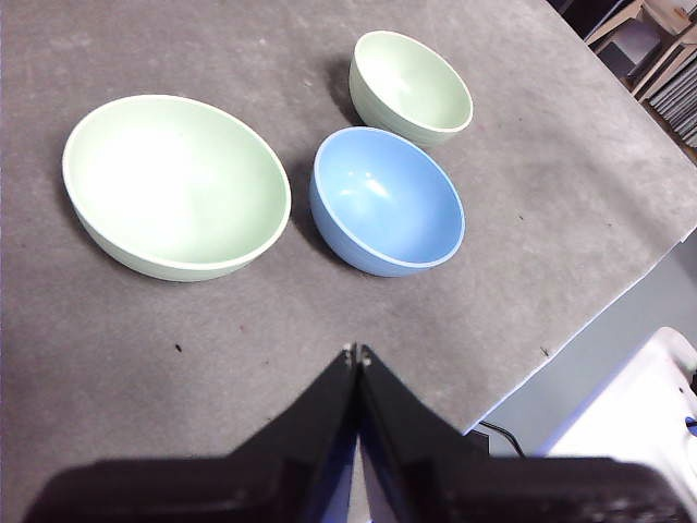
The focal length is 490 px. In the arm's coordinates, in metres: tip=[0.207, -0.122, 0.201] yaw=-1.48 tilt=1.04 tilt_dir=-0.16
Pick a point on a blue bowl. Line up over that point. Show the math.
Blue bowl: at (389, 215)
Going straight down, the gripper lands at: (219, 502)
Offset right in the image ≈ 0.111 m
Offset up in the image ≈ 0.241 m
Image right, in the arm's axes = (cos(yaw), sin(yaw)) = (cos(-1.48), sin(-1.48)) = (0.091, -0.996)
Image up, in the arm's axes = (-sin(yaw), cos(yaw)) = (0.996, 0.091)
Move = offset right * image right + offset up * image up = 0.111 * (0.091, -0.996) + 0.241 * (0.996, 0.091) = (0.250, -0.089) m
Target = tip + move = (0.207, -0.122) + (0.250, -0.089) = (0.457, -0.211) m
Length of the move = sqrt(0.250^2 + (-0.089)^2) = 0.265 m
Already lined up (within 0.02 m)? 0.265 >= 0.02, so no
